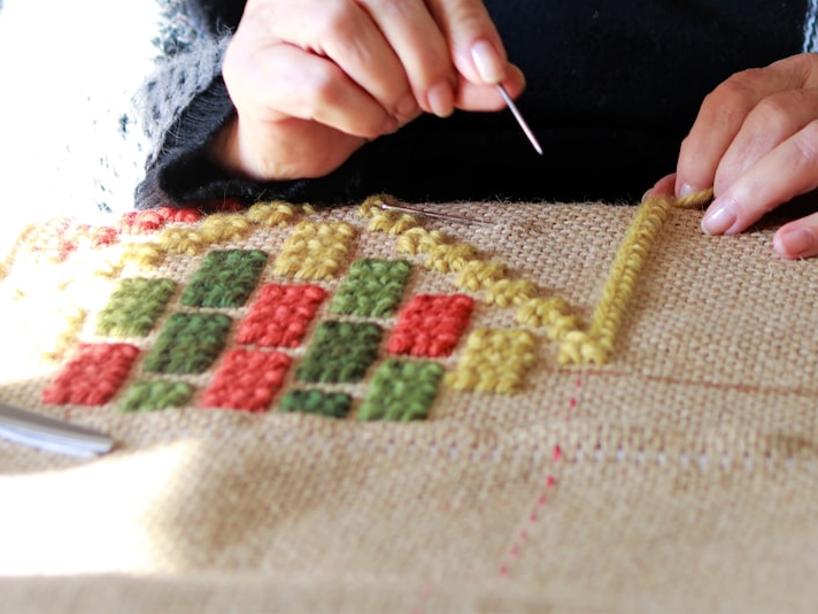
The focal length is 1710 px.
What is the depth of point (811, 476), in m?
0.514
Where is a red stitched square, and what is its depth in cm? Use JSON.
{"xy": [92, 375], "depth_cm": 57.0}
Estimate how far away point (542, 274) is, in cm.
61.6
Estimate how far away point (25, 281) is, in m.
0.624
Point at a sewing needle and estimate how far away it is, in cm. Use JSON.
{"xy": [433, 214], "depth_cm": 65.7}
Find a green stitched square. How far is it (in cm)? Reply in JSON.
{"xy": [340, 352], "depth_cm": 57.3}
